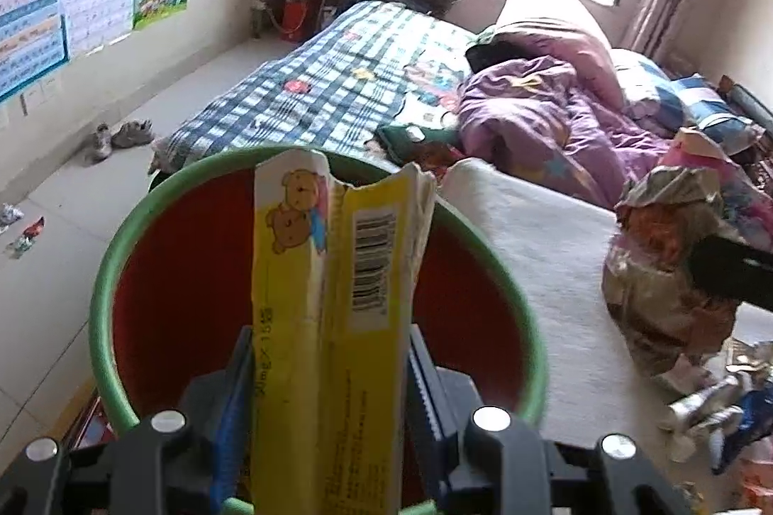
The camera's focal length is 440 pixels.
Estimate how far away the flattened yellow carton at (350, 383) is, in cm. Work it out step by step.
True size: about 2.0 cm
Endpoints: (320, 380), (404, 389)
Size in pixels = sqrt((404 - 320)^2 + (389 - 380)^2) = 84 px
Depth = focal length * true size / size in pixels = 440 * 2.0 / 84 = 10.5 cm
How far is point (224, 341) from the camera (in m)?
0.32
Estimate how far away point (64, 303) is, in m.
1.07
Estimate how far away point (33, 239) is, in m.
1.20
